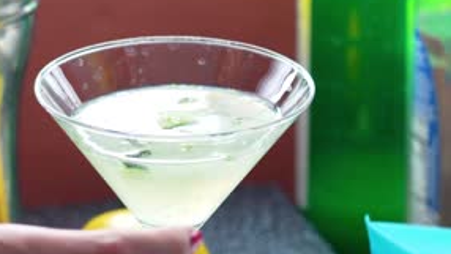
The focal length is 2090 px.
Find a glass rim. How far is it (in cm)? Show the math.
Position in the image: (175, 41)
Opposite edges: (33, 82), (314, 85)
Apparent span = sqrt((314 - 33)^2 + (85 - 82)^2) = 281 px
Actual span ≈ 11.8 cm
Depth = focal length * actual span / apparent span = 2090 * 11.8 / 281 = 87.8 cm
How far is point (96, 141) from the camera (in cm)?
79.9
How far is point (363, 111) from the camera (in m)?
1.076
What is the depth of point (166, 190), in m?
0.802
